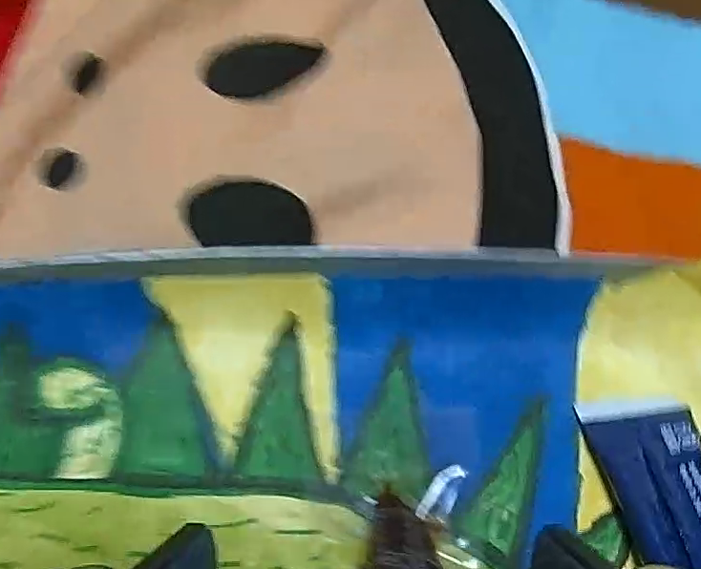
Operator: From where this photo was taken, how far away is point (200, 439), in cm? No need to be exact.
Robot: 20
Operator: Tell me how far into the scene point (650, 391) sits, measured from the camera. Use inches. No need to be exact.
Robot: 9
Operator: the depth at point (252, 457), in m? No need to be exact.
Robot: 0.20
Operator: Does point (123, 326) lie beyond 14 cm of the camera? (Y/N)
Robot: Y
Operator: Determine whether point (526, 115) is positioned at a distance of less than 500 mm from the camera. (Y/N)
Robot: Y
